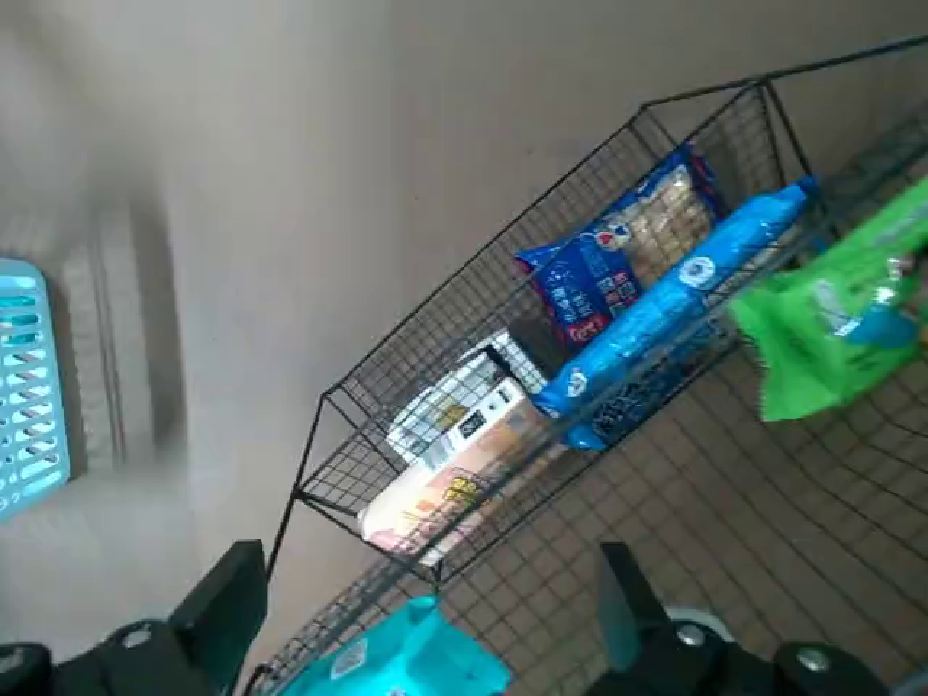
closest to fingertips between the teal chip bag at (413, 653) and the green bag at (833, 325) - The teal chip bag
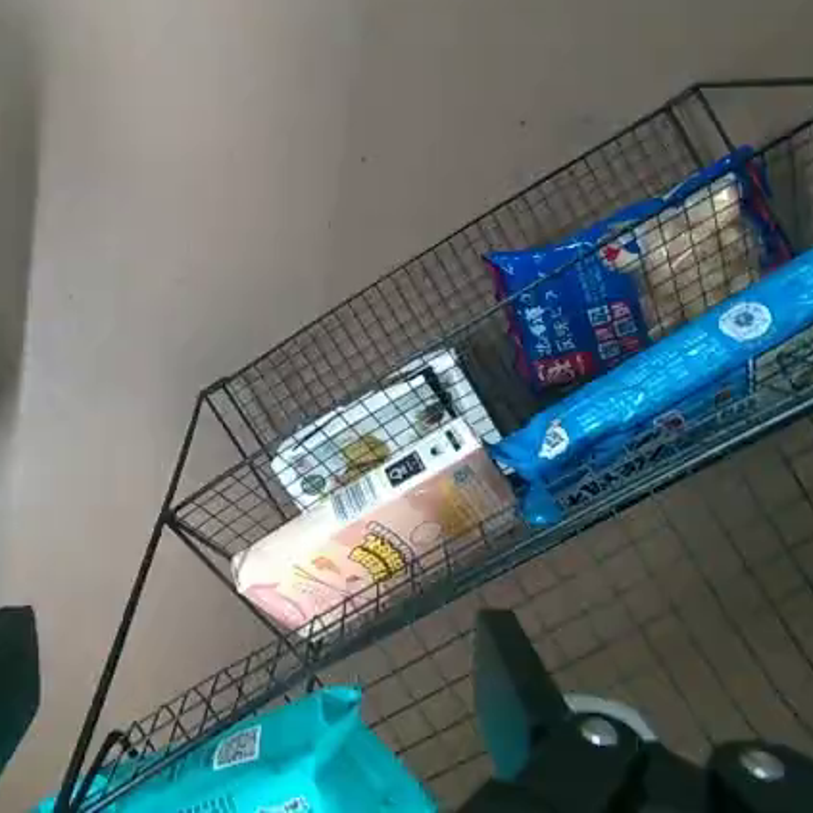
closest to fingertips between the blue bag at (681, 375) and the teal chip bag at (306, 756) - The teal chip bag
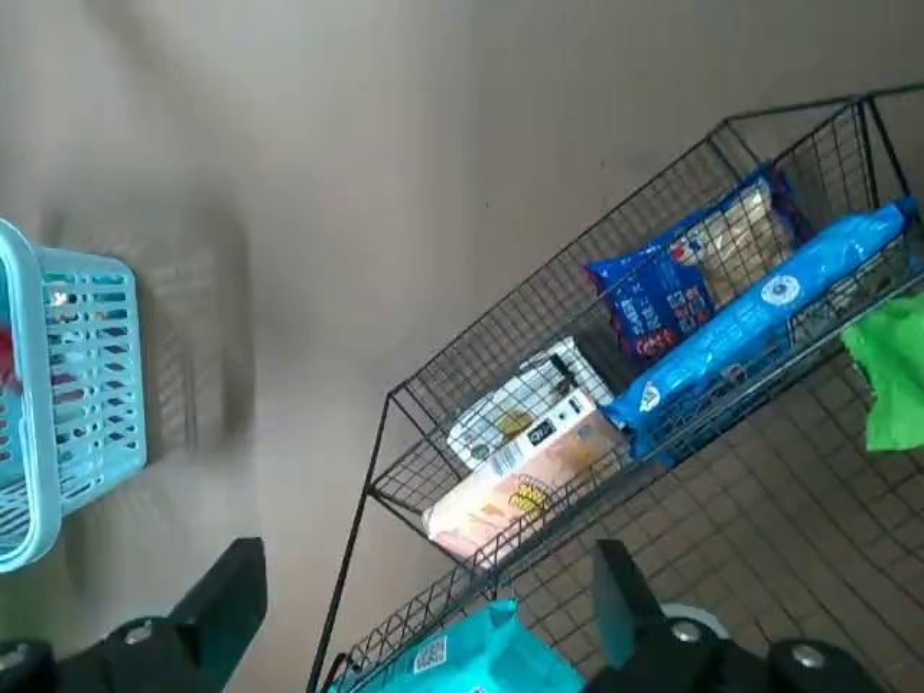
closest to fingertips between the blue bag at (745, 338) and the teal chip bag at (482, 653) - The teal chip bag
